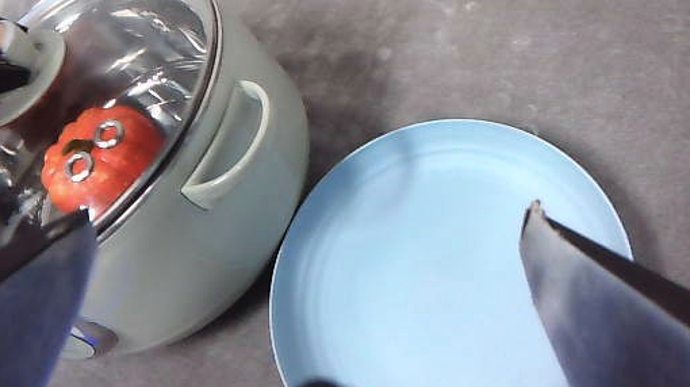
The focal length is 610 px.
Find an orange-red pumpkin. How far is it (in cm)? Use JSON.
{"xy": [100, 158], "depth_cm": 38.9}
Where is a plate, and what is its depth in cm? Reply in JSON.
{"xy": [449, 286], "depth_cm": 35.0}
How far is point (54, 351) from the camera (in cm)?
11.0
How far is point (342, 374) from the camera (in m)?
0.349
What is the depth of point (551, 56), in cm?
40.3
